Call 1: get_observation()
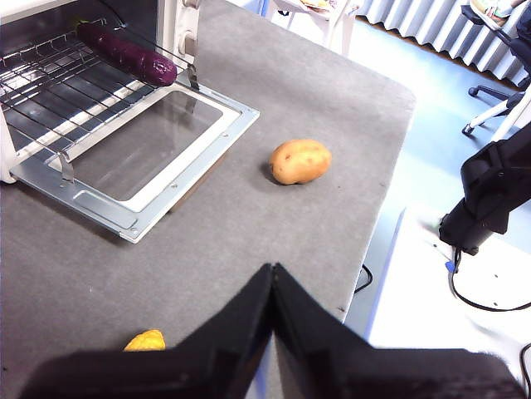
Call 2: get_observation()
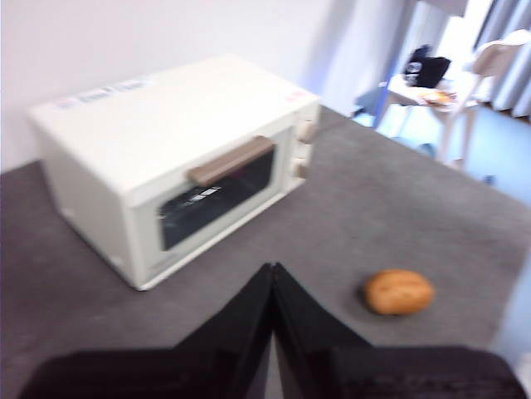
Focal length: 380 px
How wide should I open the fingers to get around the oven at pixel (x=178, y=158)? 27.4 cm
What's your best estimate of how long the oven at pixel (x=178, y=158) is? 41.0 cm
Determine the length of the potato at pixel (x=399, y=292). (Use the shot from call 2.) 10.0 cm
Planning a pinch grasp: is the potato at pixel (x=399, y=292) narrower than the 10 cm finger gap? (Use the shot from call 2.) yes
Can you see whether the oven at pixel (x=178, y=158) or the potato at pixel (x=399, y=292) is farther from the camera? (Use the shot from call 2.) the potato
